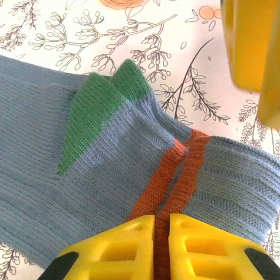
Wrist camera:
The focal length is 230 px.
**Distance between end-effector fingertips and the blue-grey sock at pixel (25, 160)? Use centimetres. Return JSON.**
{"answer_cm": 7.6}

